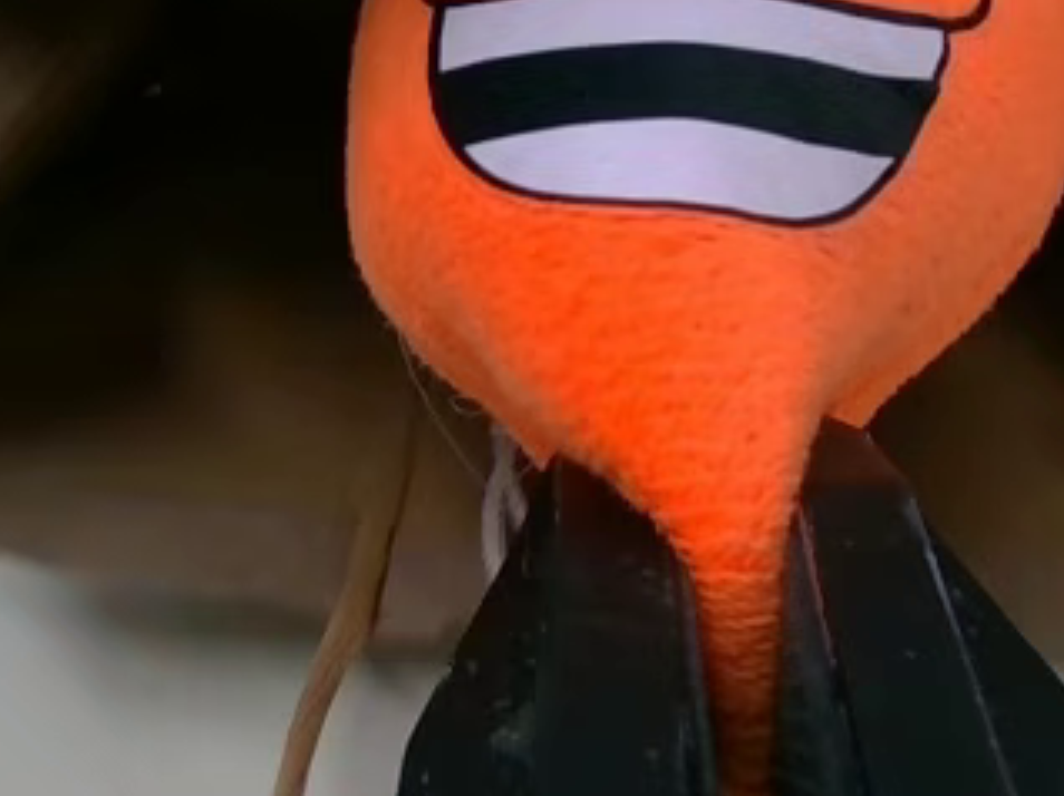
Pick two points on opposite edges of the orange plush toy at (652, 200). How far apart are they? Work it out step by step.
Real span ≈ 5.4 cm
Edge pixels: (356, 51), (945, 347)
Span in the image = √((945 − 356)² + (347 − 51)²) = 659 px
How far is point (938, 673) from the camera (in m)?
0.07
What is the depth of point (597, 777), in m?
0.06
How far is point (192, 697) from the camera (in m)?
0.17
